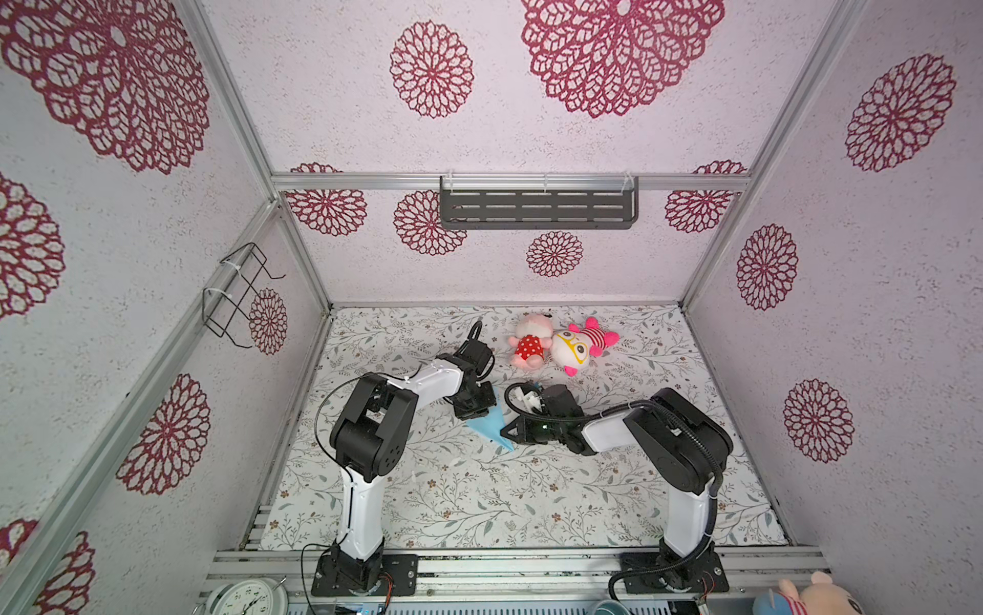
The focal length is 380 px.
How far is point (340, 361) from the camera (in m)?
1.10
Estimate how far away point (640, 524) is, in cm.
82.1
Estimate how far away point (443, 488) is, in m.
0.87
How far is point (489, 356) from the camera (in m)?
0.85
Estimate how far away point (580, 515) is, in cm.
83.2
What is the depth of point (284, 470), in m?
0.91
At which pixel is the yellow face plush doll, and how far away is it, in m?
(572, 347), 1.025 m
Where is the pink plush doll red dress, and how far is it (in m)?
(534, 332), 1.082 m
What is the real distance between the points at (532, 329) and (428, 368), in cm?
47.4
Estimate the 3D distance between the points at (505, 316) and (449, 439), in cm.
44.2
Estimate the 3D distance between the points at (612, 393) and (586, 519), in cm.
34.1
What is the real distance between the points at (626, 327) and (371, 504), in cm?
89.9
